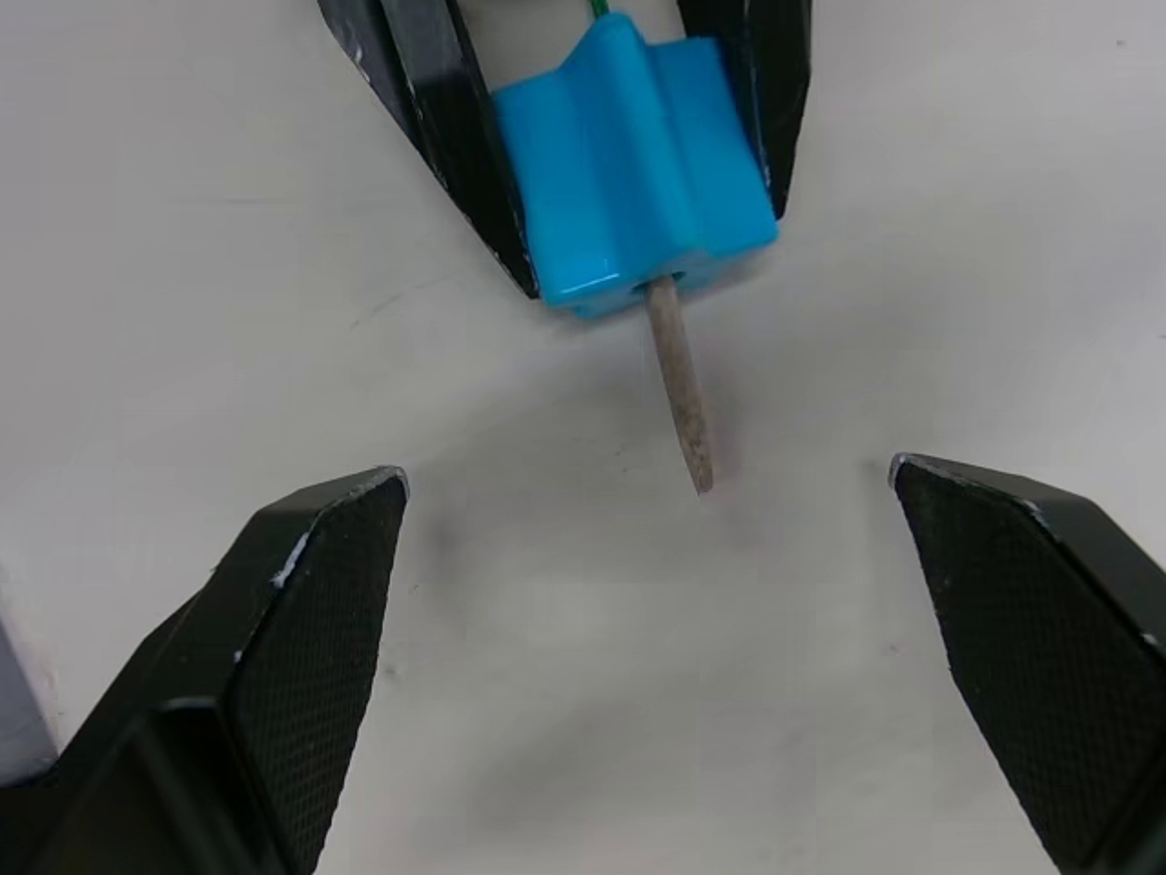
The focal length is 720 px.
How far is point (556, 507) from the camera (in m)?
0.11
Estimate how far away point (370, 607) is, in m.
0.09
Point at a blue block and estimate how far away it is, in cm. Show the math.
Location: (642, 186)
Endpoints: (519, 189), (740, 126)
Span in the image = sqrt((740 - 519)^2 + (189 - 126)^2) = 230 px
Physical span ≈ 3.2 cm
Distance from the camera = focal length * physical span / span in the image = 720 * 3.2 / 230 = 10.0 cm
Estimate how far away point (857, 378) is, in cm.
11.2
